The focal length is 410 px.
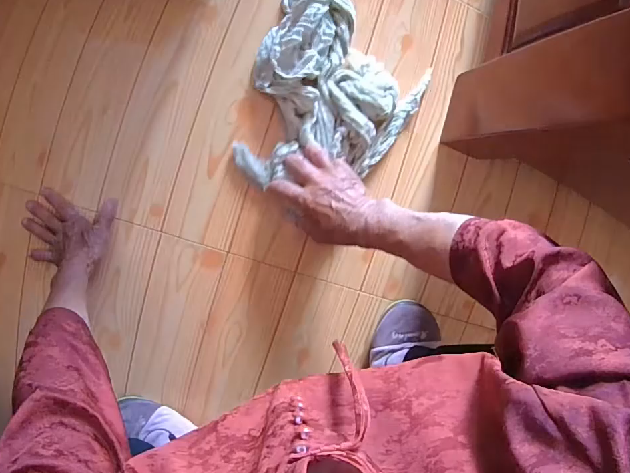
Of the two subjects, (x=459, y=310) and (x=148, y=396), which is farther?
(x=459, y=310)

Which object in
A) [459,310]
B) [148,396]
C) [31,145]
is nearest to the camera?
[31,145]

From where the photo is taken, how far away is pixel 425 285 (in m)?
0.625

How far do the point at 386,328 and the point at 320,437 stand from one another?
0.355 meters

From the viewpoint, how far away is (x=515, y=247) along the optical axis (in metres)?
0.327

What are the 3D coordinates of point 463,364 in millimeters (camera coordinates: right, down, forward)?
(115, 97, 289)

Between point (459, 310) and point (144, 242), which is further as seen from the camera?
point (459, 310)

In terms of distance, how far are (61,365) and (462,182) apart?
1.938 feet

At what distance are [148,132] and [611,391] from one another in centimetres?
57.9

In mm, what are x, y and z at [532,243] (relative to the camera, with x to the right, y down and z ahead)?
(191, 4, 323)

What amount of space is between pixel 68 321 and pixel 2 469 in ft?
0.607

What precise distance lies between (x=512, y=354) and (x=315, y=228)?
0.899 feet

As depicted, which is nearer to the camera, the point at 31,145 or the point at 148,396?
the point at 31,145

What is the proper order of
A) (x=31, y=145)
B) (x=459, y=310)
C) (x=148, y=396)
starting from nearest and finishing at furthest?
(x=31, y=145), (x=148, y=396), (x=459, y=310)

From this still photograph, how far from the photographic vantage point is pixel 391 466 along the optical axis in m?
0.234

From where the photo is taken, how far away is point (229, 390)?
0.590m

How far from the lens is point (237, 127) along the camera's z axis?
0.541 meters

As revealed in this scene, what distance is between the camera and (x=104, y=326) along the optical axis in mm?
548

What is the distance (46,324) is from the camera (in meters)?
0.339

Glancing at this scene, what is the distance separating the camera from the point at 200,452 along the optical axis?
0.923ft

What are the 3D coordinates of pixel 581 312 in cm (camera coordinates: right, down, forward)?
(19.0, 5.0, 24.2)

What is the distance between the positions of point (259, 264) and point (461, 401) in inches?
14.52

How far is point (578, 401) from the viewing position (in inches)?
6.44
